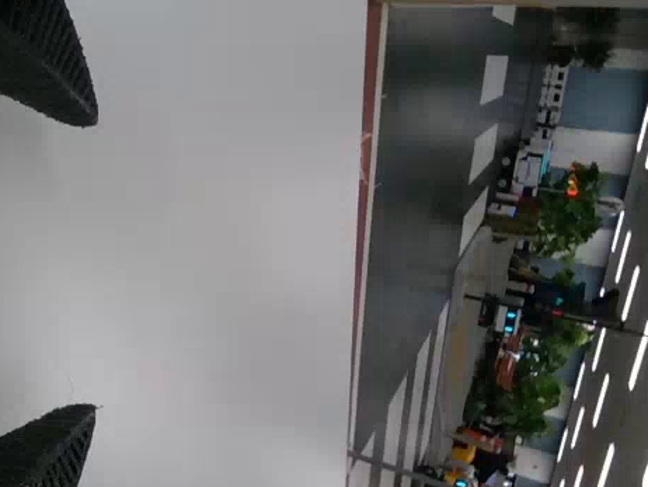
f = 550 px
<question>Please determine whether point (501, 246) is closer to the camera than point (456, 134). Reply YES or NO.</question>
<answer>NO</answer>
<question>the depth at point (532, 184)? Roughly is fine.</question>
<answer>The depth is 9.2 metres.</answer>
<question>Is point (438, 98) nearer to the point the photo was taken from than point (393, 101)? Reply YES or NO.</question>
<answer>NO</answer>
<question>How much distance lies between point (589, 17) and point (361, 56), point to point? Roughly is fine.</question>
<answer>About 12.4 metres, straight-line.</answer>
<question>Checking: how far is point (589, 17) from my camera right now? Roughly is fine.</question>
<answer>Maybe 10.9 metres.</answer>
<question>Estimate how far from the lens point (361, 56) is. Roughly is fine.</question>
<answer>It's 0.5 metres away.</answer>
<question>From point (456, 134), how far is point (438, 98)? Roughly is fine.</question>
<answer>Best guess: 1.0 metres.</answer>
